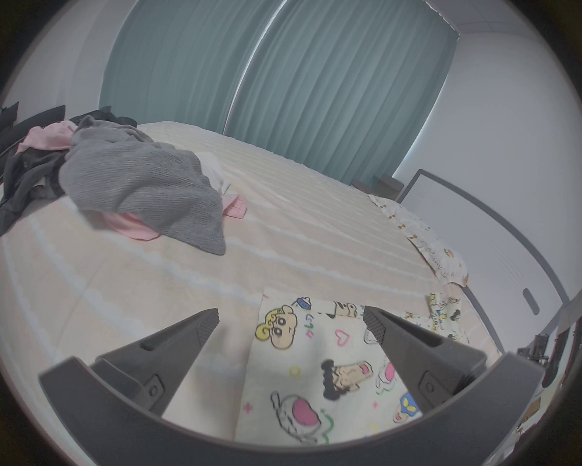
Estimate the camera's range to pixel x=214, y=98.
~0.924 m

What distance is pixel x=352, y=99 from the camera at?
~1.004 m

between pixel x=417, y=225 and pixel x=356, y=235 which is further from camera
pixel x=417, y=225

